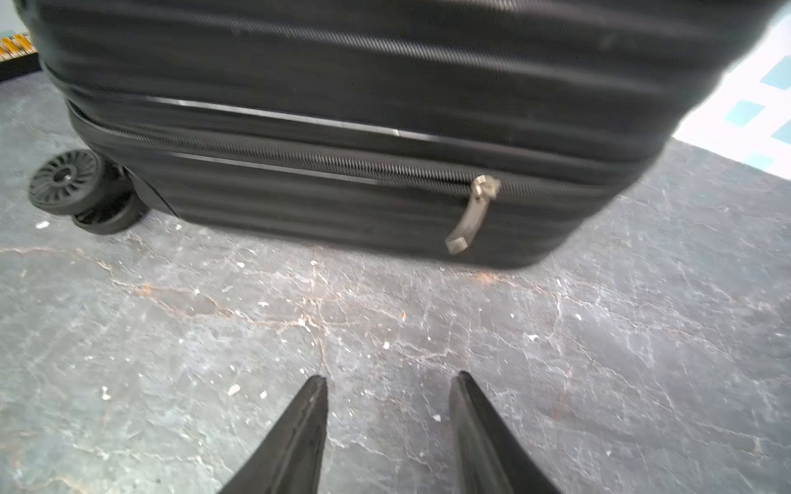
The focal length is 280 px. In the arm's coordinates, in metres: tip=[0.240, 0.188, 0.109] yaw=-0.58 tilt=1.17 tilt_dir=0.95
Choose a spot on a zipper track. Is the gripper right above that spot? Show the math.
Zipper track: at (299, 158)
Spot straight below the gripper: (376, 439)
Error right in the picture ~ -0.050 m
Error up in the picture ~ 0.100 m
Picture right, in the arm's axes = (cos(yaw), sin(yaw)) = (cos(-0.58), sin(-0.58)) = (0.836, -0.548)
Picture up, in the arm's axes = (-sin(yaw), cos(yaw)) = (0.548, 0.836)
Move = error right * picture right + error up * picture up = -0.050 * (0.836, -0.548) + 0.100 * (0.548, 0.836) = (0.013, 0.111) m
Goal = tip + move = (0.240, 0.188) + (0.013, 0.111) = (0.253, 0.299) m
Distance to move = sqrt(0.013**2 + 0.111**2) = 0.112 m
Lined up (within 0.02 m)? 0.112 >= 0.02, so no
